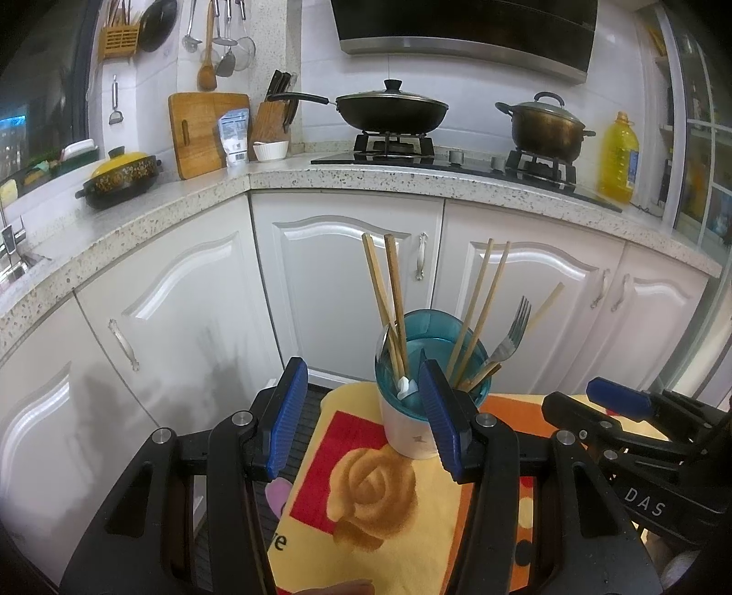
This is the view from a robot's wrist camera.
Operator: If I'm looking through this camera, how far away is point (169, 360), in millimeters? Leave out the unit.
Robot: 444
Operator: Estimate the camera's range to point (175, 383). Give it in millimeters. Leave out the unit.
Robot: 459
Operator: Say how far point (169, 360) is from point (526, 140). Give it in millimeters. Leave out the unit.
Robot: 993
Operator: Estimate how far from the lens point (360, 285) is. Give it in millimeters. Leave out the unit.
Robot: 669
Operator: Tell which is farther away: point (215, 300) or point (130, 281).
Robot: point (215, 300)
Operator: Checking: how far is point (215, 300) from point (175, 383), in millimeters? Leave out the unit.
Robot: 205
